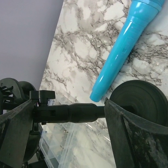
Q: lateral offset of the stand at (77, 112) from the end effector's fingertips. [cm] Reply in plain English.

For the stand at (77, 112): 0.9 cm to the right.

